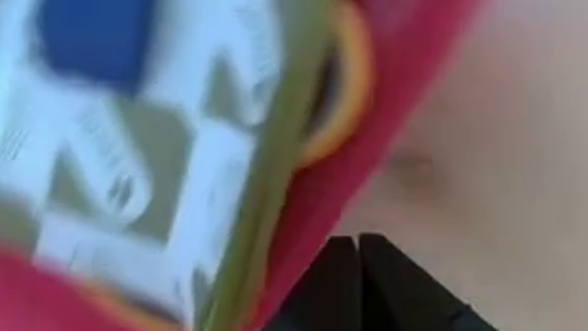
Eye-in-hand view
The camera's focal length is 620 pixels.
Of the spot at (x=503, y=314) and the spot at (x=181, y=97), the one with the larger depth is the spot at (x=503, y=314).
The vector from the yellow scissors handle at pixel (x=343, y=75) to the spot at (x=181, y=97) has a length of 31 mm.
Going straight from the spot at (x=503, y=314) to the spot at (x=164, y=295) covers 66 mm.
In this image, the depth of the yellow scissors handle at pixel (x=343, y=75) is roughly 114 mm.
